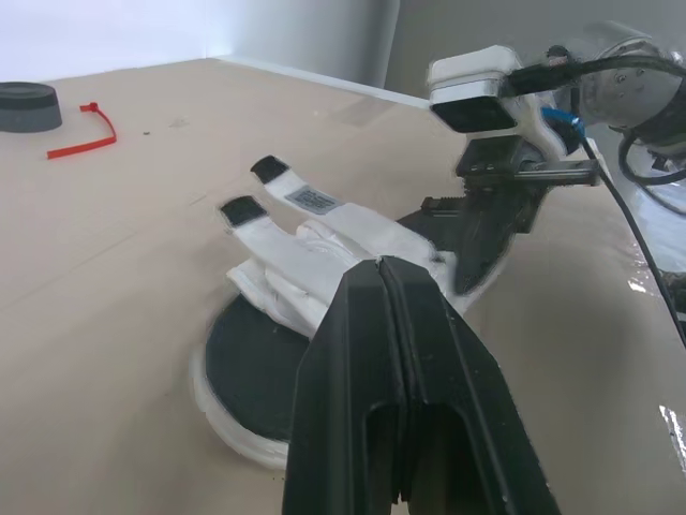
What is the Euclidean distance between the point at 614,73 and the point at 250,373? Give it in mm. 295 mm
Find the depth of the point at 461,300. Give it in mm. 212 mm
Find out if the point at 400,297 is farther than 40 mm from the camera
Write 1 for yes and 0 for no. 1
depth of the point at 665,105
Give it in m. 0.282 m
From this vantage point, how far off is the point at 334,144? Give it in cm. 51.0 cm
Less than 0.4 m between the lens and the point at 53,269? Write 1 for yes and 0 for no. 1
